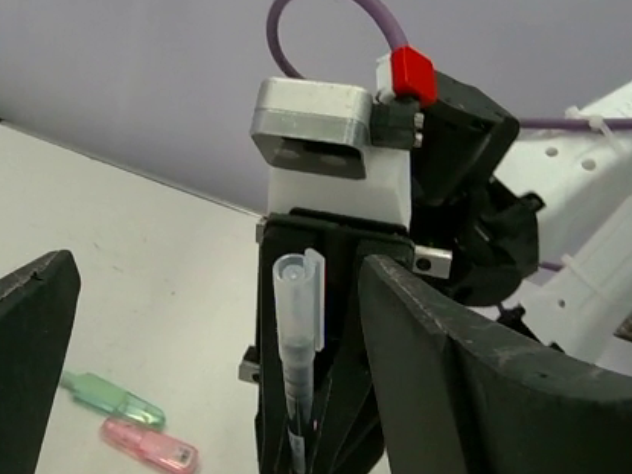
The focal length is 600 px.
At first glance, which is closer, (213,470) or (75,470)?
(75,470)

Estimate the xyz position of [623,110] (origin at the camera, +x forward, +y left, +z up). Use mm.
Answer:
(377, -183, 76)

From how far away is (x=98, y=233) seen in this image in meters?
0.69

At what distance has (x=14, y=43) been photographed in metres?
0.80

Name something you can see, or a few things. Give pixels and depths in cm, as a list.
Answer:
- mint green marker (114,400): 52.0 cm
- pink marker (151,445): 50.2 cm

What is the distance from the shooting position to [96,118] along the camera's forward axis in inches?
32.99

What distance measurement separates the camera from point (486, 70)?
28.48 inches

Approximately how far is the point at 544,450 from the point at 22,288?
93mm

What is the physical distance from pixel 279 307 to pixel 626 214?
1.366ft

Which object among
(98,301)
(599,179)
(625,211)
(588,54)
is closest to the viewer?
(599,179)

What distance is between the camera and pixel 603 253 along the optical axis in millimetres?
513

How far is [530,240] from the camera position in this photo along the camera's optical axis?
1.138 feet

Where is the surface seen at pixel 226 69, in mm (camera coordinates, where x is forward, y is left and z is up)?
(770, 118, 221)

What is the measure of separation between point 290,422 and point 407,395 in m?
0.12

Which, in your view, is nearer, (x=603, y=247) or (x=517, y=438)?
(x=517, y=438)

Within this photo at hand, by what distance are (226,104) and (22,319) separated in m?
0.72

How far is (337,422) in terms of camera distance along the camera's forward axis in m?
0.23

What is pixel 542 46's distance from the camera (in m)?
0.70
